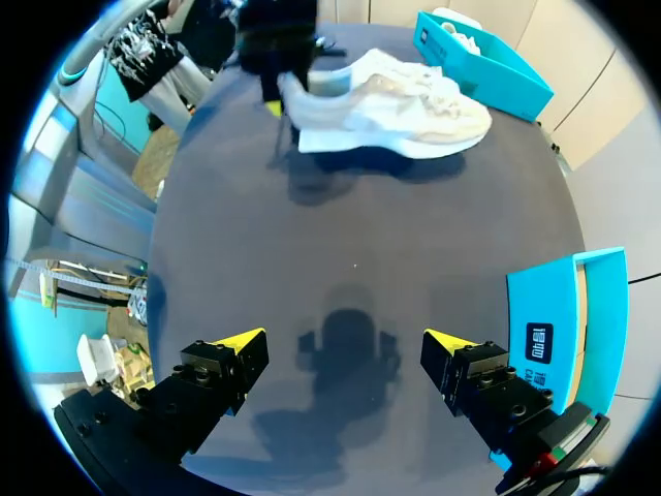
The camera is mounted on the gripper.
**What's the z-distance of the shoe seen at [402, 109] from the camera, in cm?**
21.3 cm

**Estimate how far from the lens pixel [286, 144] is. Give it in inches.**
13.3 in

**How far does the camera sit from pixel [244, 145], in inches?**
13.4 in

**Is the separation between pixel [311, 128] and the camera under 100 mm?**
No

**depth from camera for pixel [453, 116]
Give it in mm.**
212 mm

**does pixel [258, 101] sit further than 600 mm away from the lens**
No

